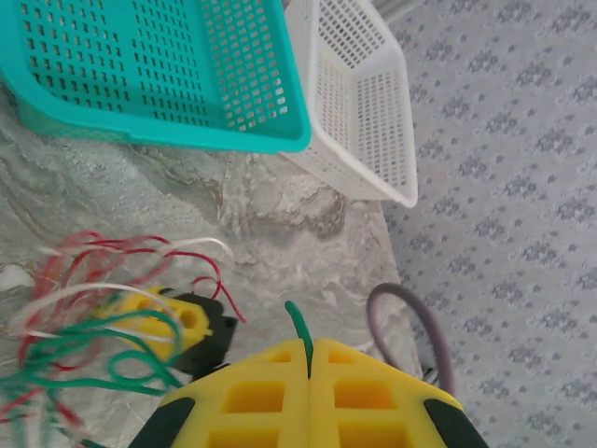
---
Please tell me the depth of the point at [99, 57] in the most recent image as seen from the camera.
about 13.1 inches
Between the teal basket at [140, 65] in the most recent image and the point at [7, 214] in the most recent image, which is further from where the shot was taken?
the teal basket at [140, 65] in the most recent image
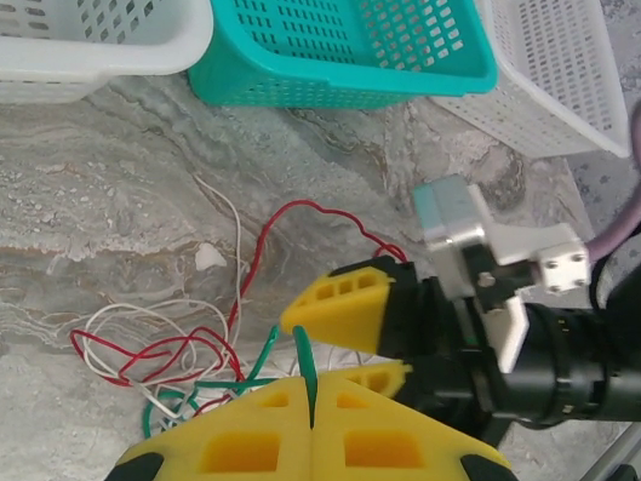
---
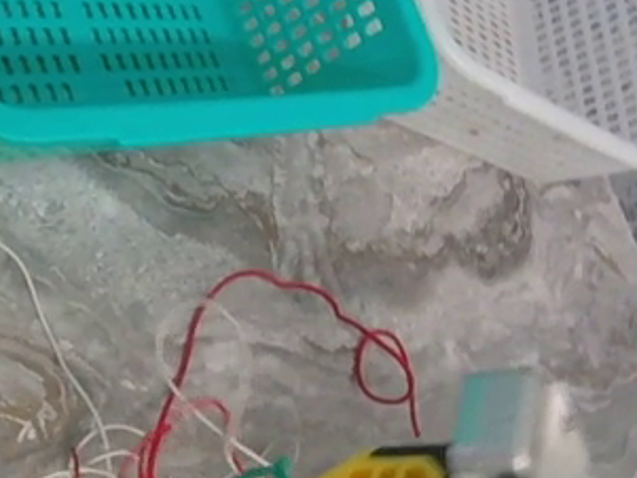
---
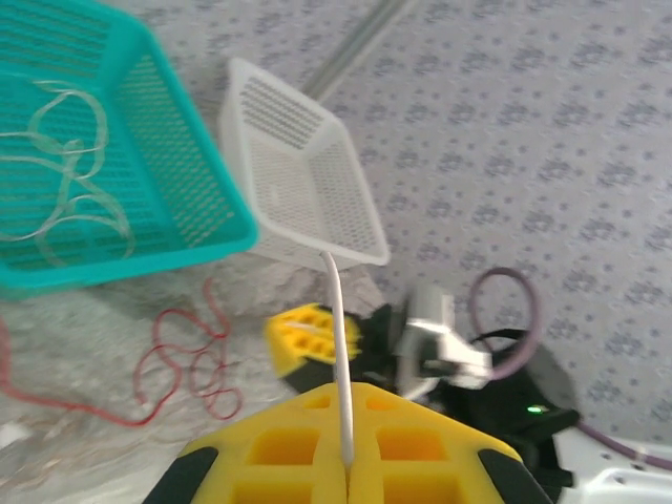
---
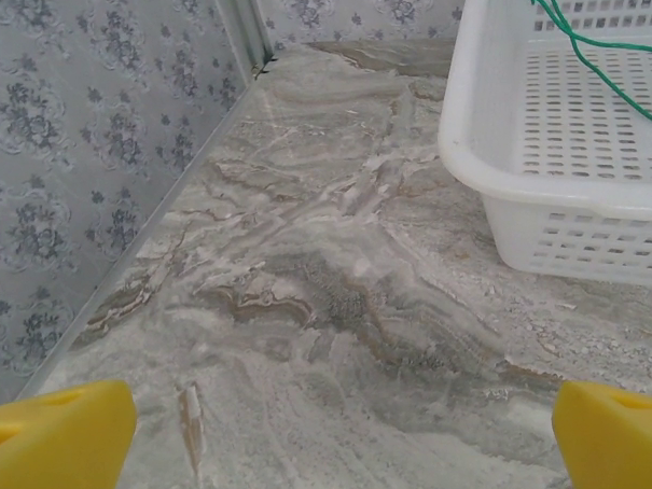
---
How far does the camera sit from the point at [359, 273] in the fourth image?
about 30.3 inches
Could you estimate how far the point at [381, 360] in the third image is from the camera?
about 18.9 inches
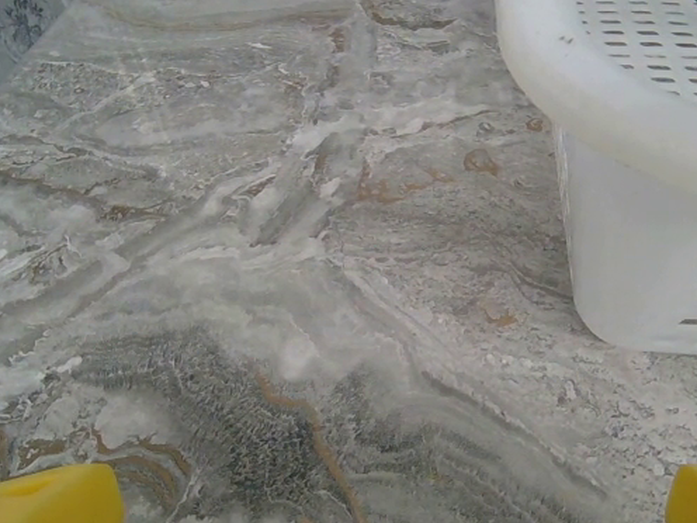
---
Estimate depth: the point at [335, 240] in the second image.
about 14.8 inches
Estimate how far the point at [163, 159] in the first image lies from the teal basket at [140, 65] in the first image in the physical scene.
about 3.8 inches
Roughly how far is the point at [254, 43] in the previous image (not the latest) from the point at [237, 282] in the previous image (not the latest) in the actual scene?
about 15.0 inches
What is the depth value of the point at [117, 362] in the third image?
about 14.7 inches
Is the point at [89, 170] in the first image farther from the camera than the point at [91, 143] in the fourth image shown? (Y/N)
N
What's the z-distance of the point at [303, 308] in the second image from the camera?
about 10.3 inches
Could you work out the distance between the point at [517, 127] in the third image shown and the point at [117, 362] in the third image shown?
about 11.6 inches
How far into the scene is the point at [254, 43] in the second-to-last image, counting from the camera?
about 21.5 inches
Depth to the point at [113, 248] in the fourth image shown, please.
about 17.6 inches
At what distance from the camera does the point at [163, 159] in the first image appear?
about 14.3 inches
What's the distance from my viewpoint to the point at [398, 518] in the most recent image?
about 5.5 inches
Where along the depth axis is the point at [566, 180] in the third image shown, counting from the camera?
about 27.0 inches
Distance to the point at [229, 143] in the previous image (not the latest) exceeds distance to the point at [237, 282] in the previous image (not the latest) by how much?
about 4.4 inches
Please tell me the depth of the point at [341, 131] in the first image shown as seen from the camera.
about 25.4 inches
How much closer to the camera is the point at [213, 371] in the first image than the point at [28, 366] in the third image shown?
4.5 inches
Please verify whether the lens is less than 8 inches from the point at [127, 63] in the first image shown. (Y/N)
N
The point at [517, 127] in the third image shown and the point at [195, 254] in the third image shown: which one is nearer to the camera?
the point at [195, 254] in the third image shown
